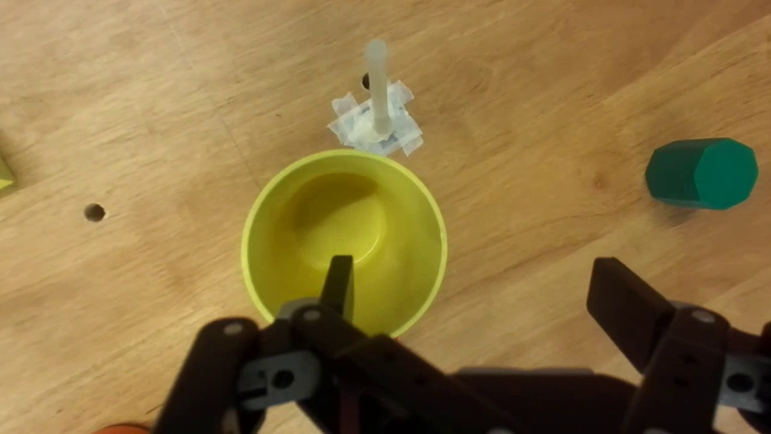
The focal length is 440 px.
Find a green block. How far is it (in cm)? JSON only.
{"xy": [704, 173], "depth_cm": 23.7}
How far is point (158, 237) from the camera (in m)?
0.235
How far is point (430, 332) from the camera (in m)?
0.267
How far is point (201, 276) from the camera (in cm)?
24.1
